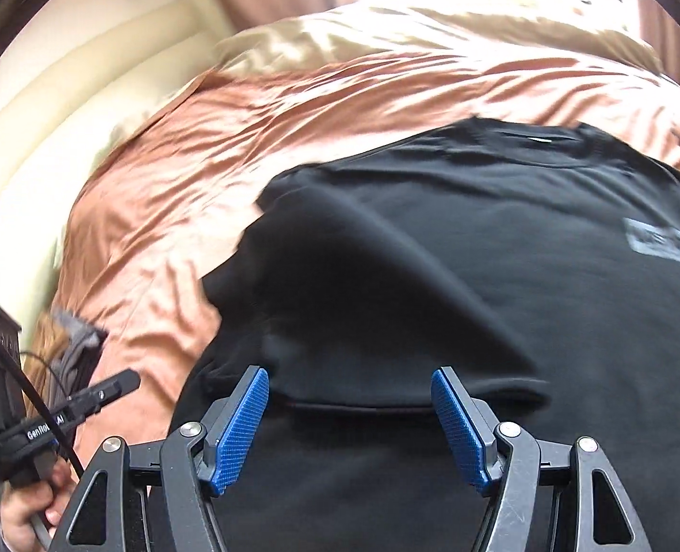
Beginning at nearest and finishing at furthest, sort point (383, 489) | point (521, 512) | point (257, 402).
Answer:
point (521, 512) < point (257, 402) < point (383, 489)

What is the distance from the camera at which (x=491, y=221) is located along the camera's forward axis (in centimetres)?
22.5

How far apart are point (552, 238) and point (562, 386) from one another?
0.391 feet

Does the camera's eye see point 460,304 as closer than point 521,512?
No

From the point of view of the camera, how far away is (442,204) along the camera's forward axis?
0.821 ft

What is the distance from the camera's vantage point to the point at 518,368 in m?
0.154

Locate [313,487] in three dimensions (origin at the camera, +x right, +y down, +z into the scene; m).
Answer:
(-0.017, 0.127, 0.151)

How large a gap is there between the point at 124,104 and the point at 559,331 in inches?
45.25

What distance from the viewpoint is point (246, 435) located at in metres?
0.087

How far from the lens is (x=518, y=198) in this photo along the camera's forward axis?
22.8cm

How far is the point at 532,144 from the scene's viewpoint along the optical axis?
265 millimetres

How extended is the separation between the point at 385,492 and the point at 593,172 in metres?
0.335

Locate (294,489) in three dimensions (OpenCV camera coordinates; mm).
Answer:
(-30, 132, 154)

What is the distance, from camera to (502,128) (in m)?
0.289

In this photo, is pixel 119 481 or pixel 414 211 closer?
pixel 119 481

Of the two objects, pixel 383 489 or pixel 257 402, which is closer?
pixel 257 402

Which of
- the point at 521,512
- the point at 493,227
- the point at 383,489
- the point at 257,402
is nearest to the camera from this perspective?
the point at 521,512

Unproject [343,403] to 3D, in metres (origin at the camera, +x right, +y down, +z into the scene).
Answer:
(0.002, 0.076, 0.171)

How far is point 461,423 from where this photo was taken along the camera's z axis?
0.078 meters

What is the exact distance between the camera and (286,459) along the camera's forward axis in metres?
0.170

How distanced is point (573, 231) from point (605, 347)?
101 mm

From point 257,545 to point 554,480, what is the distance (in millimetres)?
181

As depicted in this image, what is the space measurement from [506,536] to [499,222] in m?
0.232
